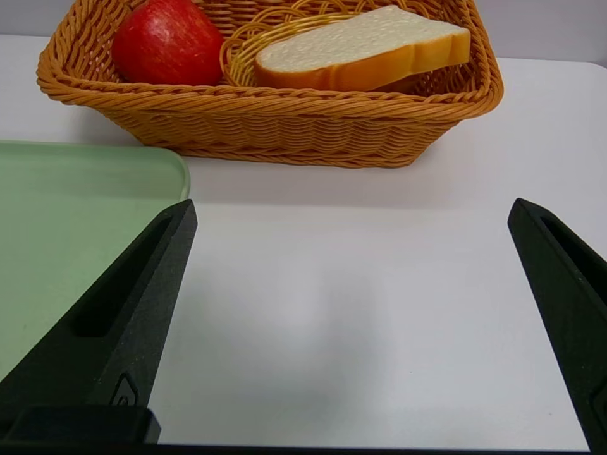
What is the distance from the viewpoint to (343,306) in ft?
0.866

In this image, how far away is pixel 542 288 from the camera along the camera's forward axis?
0.104m

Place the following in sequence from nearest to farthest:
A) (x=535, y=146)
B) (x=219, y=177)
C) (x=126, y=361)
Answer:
1. (x=126, y=361)
2. (x=219, y=177)
3. (x=535, y=146)

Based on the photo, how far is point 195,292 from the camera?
0.882ft

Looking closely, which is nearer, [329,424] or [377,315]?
[329,424]

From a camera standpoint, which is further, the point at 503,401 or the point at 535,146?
the point at 535,146

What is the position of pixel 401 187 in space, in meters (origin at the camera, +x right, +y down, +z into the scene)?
(0.079, -0.032, 0.331)

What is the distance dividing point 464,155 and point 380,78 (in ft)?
0.427

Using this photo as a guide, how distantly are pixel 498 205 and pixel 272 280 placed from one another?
18.8 cm

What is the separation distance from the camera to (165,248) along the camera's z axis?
99mm

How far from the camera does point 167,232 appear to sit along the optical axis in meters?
0.105

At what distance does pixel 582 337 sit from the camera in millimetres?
85

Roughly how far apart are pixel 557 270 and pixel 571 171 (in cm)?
30.7

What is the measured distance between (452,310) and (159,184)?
232mm

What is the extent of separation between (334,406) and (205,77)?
24.0 cm

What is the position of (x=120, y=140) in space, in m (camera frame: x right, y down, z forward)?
(-0.154, -0.073, 0.351)

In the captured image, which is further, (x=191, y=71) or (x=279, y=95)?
(x=191, y=71)

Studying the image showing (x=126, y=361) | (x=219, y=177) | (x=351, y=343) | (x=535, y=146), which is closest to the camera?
(x=126, y=361)

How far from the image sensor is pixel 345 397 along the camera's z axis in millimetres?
229

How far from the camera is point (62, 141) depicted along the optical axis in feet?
1.149

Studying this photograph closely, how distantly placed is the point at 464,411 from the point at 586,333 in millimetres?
166

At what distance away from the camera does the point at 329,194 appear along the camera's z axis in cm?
32.4

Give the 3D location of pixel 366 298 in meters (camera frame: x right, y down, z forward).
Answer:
(0.041, 0.047, 0.268)
